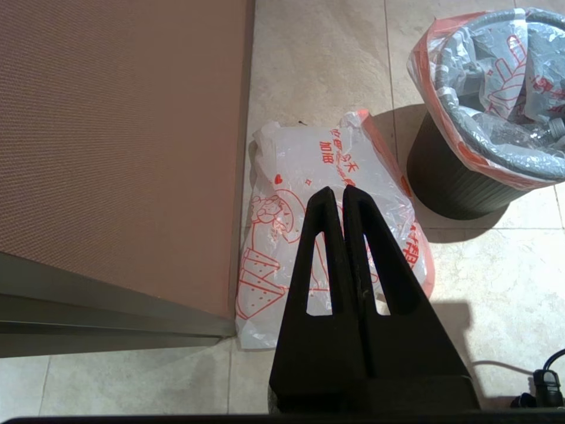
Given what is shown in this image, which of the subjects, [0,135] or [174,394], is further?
[174,394]

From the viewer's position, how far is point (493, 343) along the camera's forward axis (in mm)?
645

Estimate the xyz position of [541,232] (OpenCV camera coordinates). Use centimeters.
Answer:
(48.8, 3.9, 69.7)

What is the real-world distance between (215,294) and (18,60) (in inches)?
14.92

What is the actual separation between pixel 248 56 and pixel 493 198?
0.57 meters

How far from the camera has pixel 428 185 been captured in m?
0.66

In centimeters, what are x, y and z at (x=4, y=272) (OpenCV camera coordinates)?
(-12.4, 2.7, 17.8)

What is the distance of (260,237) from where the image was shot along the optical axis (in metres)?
0.61

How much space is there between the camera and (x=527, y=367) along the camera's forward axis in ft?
2.07

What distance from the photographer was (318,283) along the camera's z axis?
60.3 centimetres

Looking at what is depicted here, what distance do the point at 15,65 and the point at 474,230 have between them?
2.348 ft

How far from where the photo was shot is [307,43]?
2.830 feet

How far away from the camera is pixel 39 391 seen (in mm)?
664

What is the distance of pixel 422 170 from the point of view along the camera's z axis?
2.150ft

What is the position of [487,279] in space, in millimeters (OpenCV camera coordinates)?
(373, 122, 678)

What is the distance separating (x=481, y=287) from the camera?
67.4cm

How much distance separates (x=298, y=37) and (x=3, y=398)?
0.89m

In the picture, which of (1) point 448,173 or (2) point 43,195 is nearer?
(2) point 43,195

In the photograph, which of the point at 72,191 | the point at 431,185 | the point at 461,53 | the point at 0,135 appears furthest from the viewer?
the point at 431,185

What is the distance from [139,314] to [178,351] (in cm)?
40.0

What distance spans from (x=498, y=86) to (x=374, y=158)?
0.22 metres

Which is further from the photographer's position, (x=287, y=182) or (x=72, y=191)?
(x=287, y=182)

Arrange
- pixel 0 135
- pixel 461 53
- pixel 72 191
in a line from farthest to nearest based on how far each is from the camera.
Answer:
pixel 461 53
pixel 72 191
pixel 0 135
